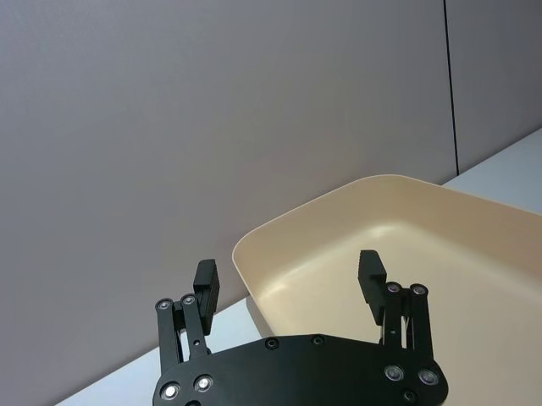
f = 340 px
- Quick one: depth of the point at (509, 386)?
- 9.9 in
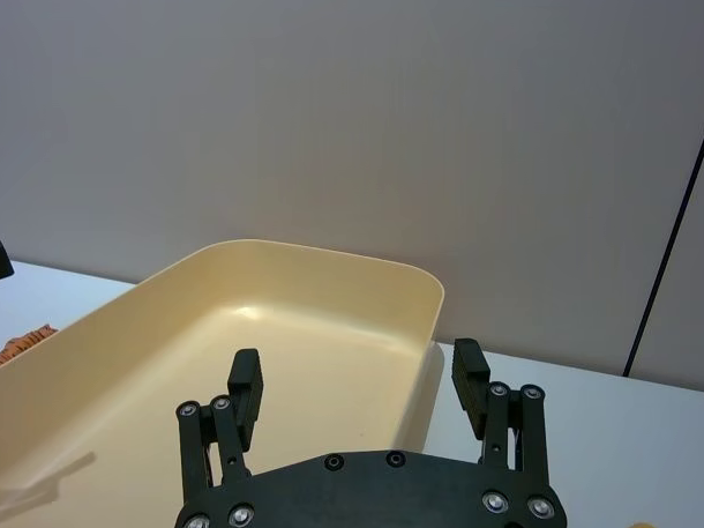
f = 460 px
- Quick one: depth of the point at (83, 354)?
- 13.1 in
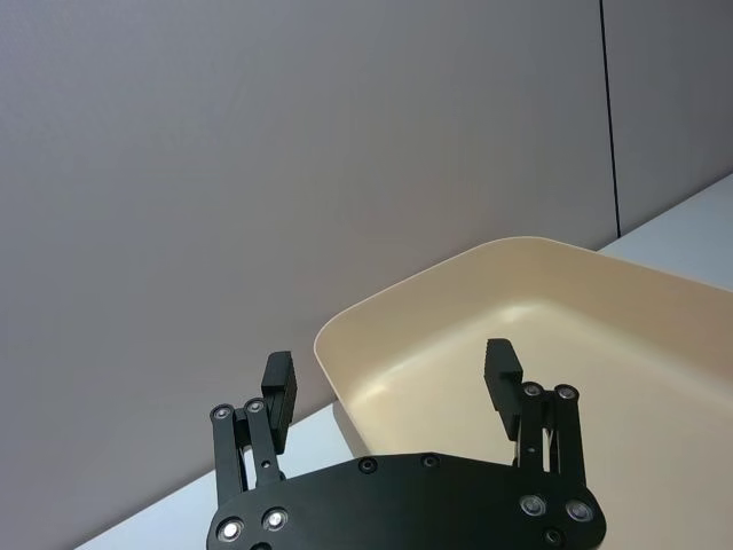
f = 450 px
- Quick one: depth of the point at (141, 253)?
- 12.8 in
